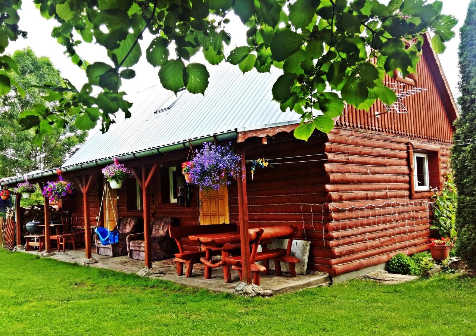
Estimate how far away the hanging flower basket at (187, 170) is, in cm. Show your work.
Edges: (190, 160), (187, 183)
Actual span ≈ 38.4 cm
Span in the image = sqrt((190 - 187)^2 + (183 - 160)^2) = 23 px
Focal length ≈ 390 px
Depth = focal length * actual span / span in the image = 390 * 38.4 / 23 = 651.1 cm
